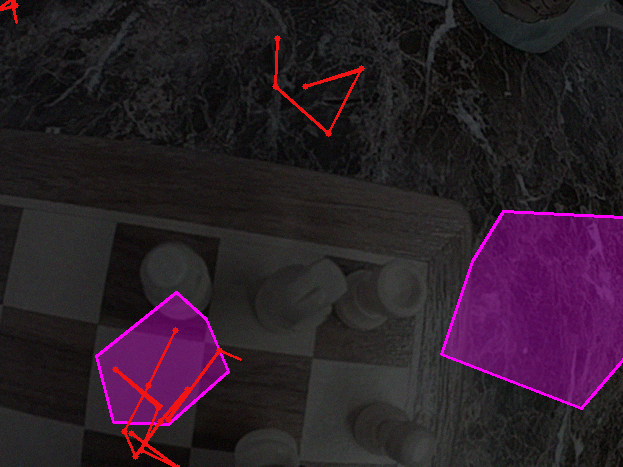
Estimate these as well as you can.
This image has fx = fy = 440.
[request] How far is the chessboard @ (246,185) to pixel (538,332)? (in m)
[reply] approx. 0.141 m
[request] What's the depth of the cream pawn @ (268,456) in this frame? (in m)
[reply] approx. 0.093 m
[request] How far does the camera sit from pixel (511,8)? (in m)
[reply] approx. 0.201 m
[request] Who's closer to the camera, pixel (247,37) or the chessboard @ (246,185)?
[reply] the chessboard @ (246,185)
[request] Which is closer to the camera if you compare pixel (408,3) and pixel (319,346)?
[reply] pixel (319,346)
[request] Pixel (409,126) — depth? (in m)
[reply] approx. 0.189 m
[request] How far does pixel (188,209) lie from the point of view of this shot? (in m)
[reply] approx. 0.124 m
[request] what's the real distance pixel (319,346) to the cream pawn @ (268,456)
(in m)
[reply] approx. 0.038 m
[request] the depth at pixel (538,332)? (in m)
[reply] approx. 0.176 m
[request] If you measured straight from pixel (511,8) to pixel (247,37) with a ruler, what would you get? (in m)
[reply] approx. 0.141 m
